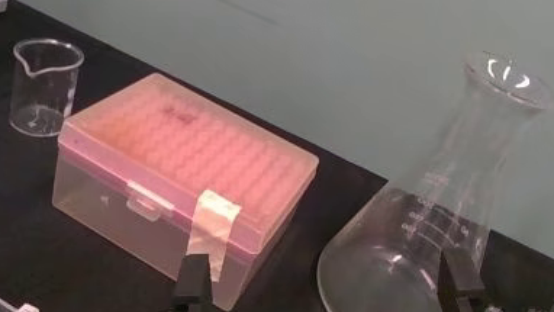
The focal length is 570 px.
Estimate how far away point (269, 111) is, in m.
0.751
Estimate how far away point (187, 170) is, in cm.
28.4
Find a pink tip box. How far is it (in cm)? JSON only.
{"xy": [138, 160], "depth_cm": 27.5}
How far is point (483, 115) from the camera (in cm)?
25.4
